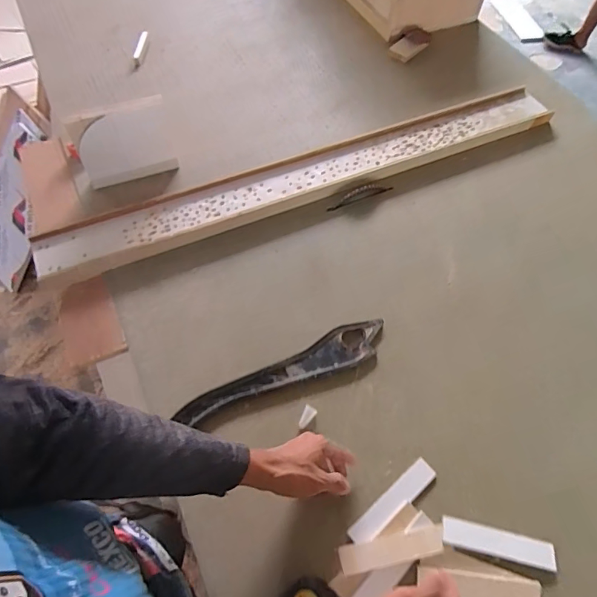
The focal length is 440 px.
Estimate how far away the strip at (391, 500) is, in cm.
61.3
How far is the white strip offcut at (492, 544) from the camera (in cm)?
58.4
